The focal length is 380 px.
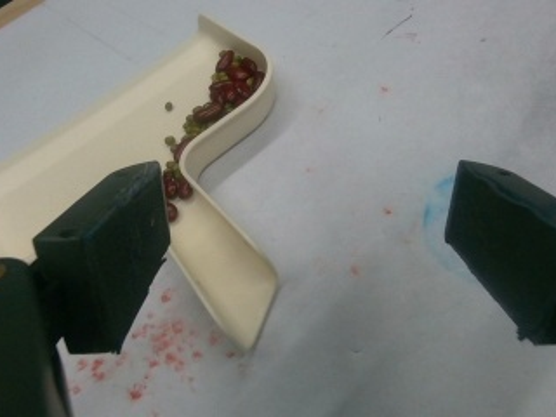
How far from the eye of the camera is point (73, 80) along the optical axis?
0.26m

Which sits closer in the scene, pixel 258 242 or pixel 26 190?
pixel 258 242

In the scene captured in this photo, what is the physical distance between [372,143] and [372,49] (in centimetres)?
6.9

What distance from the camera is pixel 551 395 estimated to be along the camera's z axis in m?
0.11

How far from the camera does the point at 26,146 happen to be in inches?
8.91

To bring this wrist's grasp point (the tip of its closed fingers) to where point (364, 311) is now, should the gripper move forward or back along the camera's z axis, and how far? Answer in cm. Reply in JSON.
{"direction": "forward", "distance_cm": 2.9}

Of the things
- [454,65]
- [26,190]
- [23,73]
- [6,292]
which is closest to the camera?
[6,292]

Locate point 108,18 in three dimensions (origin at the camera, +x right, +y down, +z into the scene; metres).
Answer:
(-0.131, -0.148, 0.295)

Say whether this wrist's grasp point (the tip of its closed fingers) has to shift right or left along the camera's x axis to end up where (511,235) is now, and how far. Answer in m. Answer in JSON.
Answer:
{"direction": "right", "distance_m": 0.042}

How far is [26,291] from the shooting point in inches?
2.52

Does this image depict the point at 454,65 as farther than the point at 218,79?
No

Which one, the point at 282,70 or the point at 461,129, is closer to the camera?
the point at 461,129

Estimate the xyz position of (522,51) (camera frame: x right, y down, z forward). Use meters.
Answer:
(0.123, -0.079, 0.184)

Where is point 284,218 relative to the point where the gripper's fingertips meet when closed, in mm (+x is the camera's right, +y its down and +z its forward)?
(-5, 9, 58)

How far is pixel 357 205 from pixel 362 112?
0.06 metres

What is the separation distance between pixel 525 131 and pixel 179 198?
16.0 centimetres

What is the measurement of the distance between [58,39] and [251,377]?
0.973 ft

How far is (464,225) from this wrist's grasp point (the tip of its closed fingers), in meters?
0.04

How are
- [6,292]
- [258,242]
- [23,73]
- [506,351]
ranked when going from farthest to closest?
[23,73]
[258,242]
[506,351]
[6,292]

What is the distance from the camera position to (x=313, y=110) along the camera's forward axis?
195 millimetres

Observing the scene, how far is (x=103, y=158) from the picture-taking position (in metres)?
0.21

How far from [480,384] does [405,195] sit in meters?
0.07

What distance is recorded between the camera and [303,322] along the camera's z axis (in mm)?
140

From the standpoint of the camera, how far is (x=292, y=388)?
0.13m

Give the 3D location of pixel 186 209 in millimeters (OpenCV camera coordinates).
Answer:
(-43, 0, 179)

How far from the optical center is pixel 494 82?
178mm
